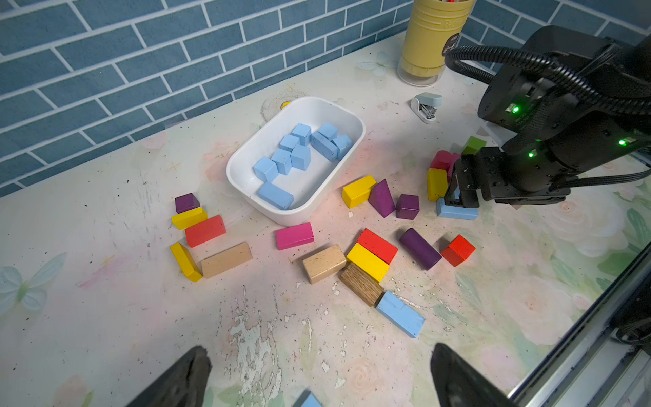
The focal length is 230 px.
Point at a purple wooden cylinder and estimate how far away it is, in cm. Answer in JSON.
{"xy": [421, 250], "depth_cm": 33.8}
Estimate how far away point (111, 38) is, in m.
0.382
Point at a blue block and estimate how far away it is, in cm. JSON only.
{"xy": [410, 321], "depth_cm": 30.6}
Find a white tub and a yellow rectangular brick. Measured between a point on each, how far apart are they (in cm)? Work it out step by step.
White tub: pixel (313, 115), depth ~ 45.2 cm
Yellow rectangular brick: pixel (356, 192), depth ~ 38.6 cm
Gap across the image ~ 16.9 cm
Depth gap = 45.2 - 38.6 = 6.6 cm
Distance = sqrt(gap across the image**2 + depth gap**2) = sqrt(16.9**2 + 6.6**2) = 18.1 cm
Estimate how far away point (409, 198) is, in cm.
37.7
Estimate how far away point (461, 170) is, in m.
0.311
